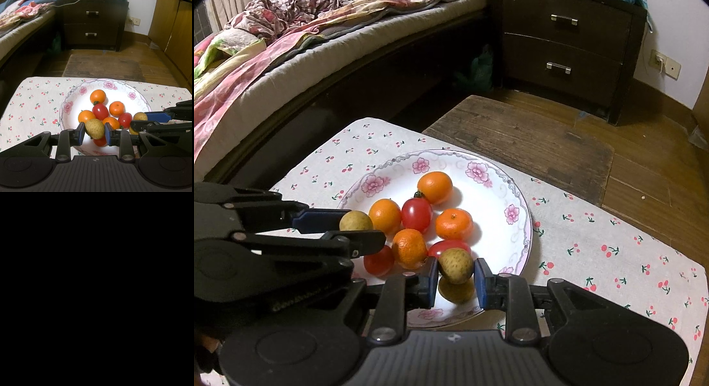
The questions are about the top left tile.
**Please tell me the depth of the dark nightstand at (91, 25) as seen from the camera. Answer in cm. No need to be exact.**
76 centimetres

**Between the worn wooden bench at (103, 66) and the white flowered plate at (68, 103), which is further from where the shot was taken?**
the worn wooden bench

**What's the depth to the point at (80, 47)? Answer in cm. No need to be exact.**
93 centimetres

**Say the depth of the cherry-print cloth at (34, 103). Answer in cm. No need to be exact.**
24 centimetres

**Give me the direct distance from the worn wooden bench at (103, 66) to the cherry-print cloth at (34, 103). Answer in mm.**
251 millimetres

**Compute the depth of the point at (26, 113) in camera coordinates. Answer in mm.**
219 millimetres

